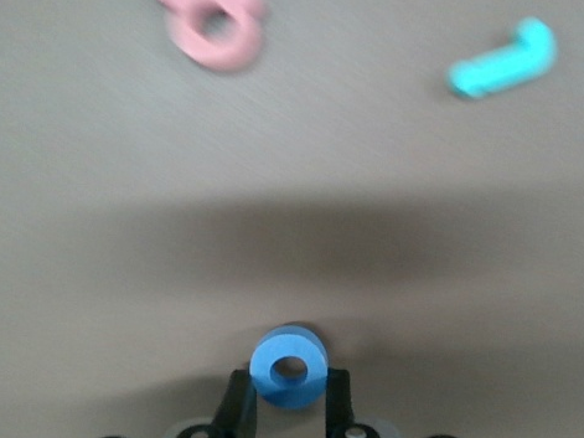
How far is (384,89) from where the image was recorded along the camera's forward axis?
6.14 inches

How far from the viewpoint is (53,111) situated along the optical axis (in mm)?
158

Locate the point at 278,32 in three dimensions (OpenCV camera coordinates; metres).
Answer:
(-0.004, -0.060, 0.154)

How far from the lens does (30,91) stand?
0.515ft

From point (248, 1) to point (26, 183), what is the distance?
9.2cm

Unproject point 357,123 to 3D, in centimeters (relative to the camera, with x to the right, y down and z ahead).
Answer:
(2.2, -3.1, 15.7)

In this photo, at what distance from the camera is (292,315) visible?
0.165m

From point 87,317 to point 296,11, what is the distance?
4.83 inches

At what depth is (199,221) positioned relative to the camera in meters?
0.162

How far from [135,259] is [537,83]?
0.481ft

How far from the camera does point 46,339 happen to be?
167 millimetres

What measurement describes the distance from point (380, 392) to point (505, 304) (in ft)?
0.177

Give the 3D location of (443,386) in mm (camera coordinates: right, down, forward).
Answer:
(54, 60, 168)

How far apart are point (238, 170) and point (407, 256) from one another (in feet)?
0.209

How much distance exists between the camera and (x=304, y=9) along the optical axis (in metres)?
0.153

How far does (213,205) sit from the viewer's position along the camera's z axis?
161 millimetres

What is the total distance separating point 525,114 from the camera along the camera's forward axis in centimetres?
15.7

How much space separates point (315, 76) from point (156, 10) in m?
0.054
